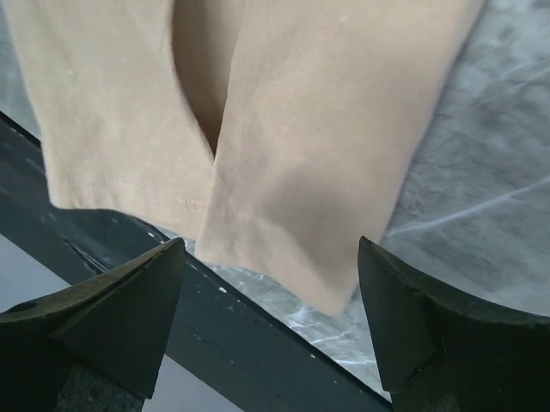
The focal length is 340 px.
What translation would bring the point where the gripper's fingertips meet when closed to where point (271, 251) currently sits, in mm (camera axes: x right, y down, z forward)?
(0, 9, 49)

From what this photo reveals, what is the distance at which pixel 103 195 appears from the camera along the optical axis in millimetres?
228

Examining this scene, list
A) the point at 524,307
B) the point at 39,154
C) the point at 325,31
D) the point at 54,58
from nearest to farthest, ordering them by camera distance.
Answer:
the point at 325,31 → the point at 524,307 → the point at 54,58 → the point at 39,154

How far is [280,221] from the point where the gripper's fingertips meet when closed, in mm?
38

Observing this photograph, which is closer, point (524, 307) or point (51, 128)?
point (524, 307)

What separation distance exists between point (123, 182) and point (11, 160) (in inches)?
4.16

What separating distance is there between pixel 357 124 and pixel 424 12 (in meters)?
0.048

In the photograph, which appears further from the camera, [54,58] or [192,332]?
[192,332]

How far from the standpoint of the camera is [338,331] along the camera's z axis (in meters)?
0.219

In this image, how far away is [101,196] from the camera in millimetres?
228

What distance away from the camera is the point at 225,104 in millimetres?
170

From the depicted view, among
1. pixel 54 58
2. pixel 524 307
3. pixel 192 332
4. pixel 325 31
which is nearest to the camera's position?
pixel 325 31

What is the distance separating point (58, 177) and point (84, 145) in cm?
3.9

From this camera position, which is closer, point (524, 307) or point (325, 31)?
point (325, 31)

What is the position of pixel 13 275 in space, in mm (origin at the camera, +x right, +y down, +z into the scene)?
(-265, 71, 329)

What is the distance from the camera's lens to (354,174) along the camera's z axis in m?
0.160

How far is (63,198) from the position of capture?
238 mm

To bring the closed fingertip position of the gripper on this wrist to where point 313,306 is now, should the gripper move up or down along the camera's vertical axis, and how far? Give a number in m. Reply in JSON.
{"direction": "down", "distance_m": 0.046}

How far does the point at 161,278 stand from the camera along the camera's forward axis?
0.388 feet

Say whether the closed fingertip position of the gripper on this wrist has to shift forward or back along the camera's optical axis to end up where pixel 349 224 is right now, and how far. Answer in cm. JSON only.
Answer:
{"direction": "forward", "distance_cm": 2.4}

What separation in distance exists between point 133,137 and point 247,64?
3.44 inches

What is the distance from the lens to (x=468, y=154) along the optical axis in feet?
0.466

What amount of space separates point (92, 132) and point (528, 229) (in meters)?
0.240

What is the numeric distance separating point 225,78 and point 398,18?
8.1cm

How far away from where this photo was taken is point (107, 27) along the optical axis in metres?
0.170

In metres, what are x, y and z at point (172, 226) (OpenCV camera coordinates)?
(-0.071, 0.014, 0.218)

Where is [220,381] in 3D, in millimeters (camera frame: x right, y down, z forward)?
(-53, 154, 292)
